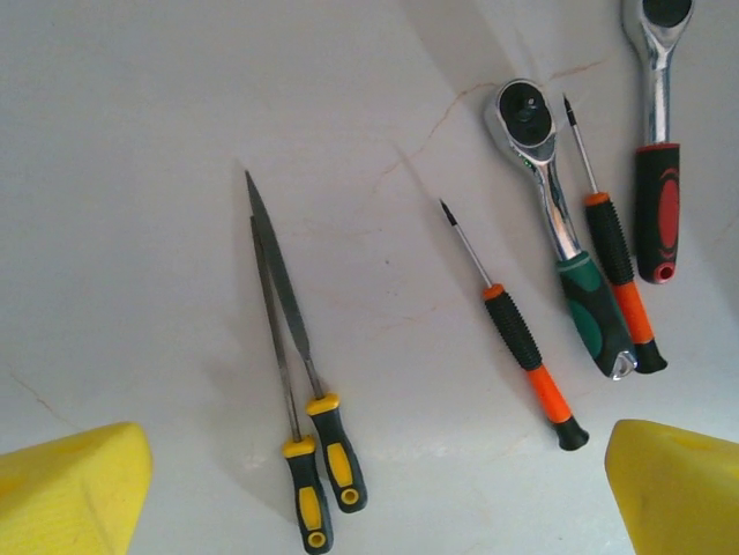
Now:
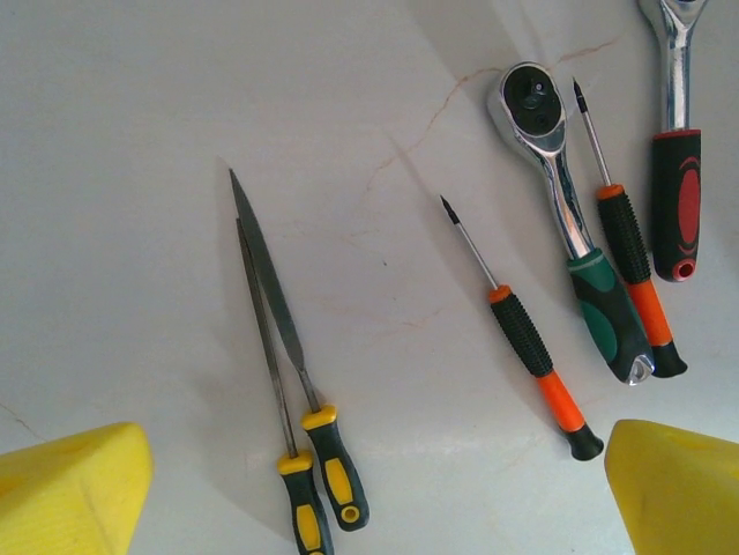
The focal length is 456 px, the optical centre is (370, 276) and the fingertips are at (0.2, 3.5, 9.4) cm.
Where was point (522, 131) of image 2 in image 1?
[516, 142]
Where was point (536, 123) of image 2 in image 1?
[528, 134]
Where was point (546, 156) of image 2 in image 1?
[538, 165]
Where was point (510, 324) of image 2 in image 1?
[503, 320]
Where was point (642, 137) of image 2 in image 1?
[627, 148]
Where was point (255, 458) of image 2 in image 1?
[262, 443]
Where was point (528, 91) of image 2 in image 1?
[521, 105]
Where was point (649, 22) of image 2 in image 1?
[633, 45]
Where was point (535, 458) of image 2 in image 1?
[525, 448]
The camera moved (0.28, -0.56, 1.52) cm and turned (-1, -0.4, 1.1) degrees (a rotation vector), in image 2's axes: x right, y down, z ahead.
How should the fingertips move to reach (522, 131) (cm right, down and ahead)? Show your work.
Match in image 1: (516, 142)
Lens distortion: small
Without the rotation = (516, 142) rotated by (1, 0.4, -1.1) degrees = (518, 130)
Shift in x = 518 - 522 = -4 px, too small to triangulate
Depth by eye ~ 18.6 cm
Right of the camera = (x - centre x) * depth / focal length = (522 - 370) * 18.6 / 456 = 6.2 cm
Down from the camera = (y - centre y) * depth / focal length = (131 - 276) * 18.6 / 456 = -5.9 cm
From the fingertips = (right, down, depth) - fingertips = (6.2, -5.9, 18.6) - (0.2, 3.5, 9.4) = (6.0, -9.4, 9.2) cm
If I closed now, would that point be between the fingertips? no
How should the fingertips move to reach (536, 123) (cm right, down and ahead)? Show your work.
Match in image 1: (528, 134)
Lens distortion: small
Without the rotation = (528, 134) rotated by (1, 0.4, -1.1) degrees = (530, 122)
Shift in x = 530 - 536 = -6 px, too small to triangulate
Depth by eye ~ 18.5 cm
Right of the camera = (x - centre x) * depth / focal length = (536 - 370) * 18.5 / 456 = 6.7 cm
Down from the camera = (y - centre y) * depth / focal length = (123 - 276) * 18.5 / 456 = -6.2 cm
From the fingertips = (right, down, depth) - fingertips = (6.7, -6.2, 18.5) - (0.2, 3.5, 9.4) = (6.5, -9.7, 9.1) cm
If I closed now, would that point be between the fingertips? no
